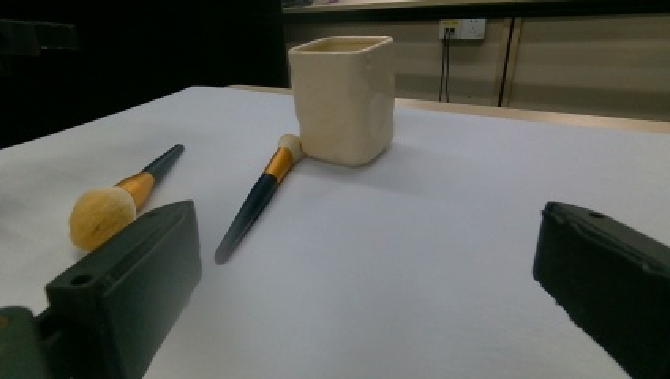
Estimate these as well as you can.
Question: In the real world, how wide is the square cream ceramic cup (mm)? Roughly is fine.
Answer: 96 mm.

Question: Seen from the camera, which is farther off, the brush at (289, 153) or the square cream ceramic cup?
Answer: The brush.

